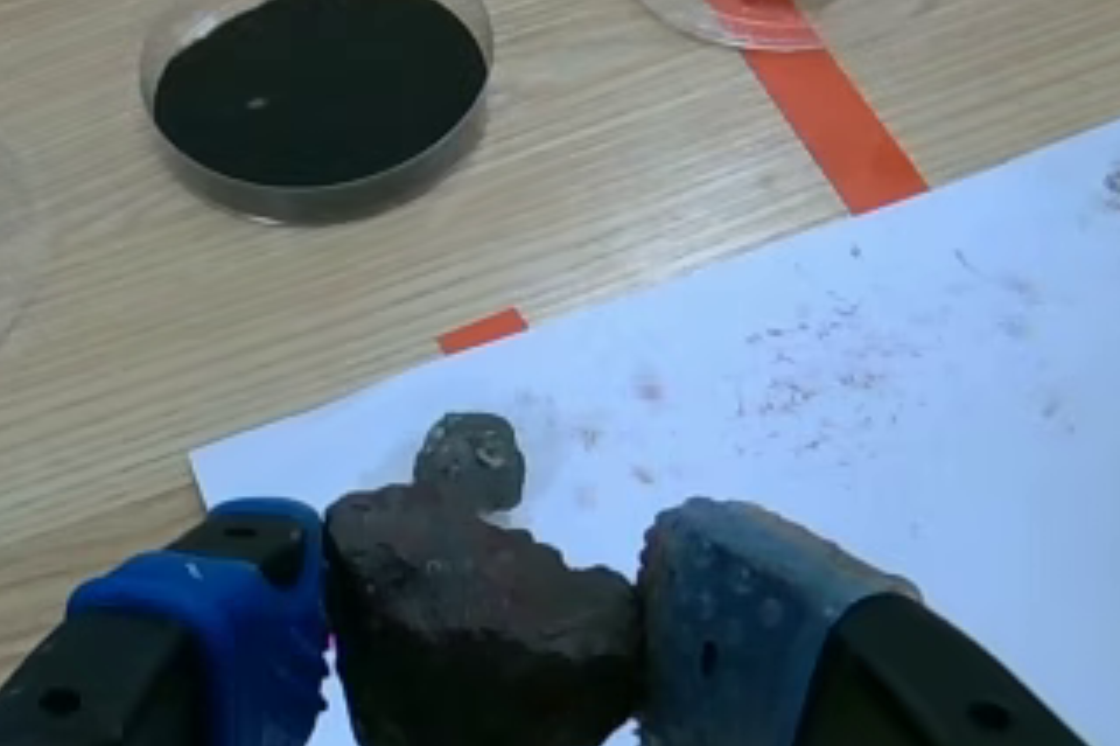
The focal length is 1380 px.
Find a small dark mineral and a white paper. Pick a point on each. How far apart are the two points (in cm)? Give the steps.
Small dark mineral: at (470, 450), depth ≈ 27.9 cm
White paper: at (1044, 614), depth ≈ 27.0 cm
Difference across the image ≈ 11.7 cm
Depth difference = 27.9 - 27.0 = 0.9 cm
Total distance = √(difference across the image² + depth difference²) = √(11.7² + 0.9²) = 11.7 cm
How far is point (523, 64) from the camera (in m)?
0.349
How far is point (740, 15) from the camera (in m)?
0.350
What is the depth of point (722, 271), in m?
0.314
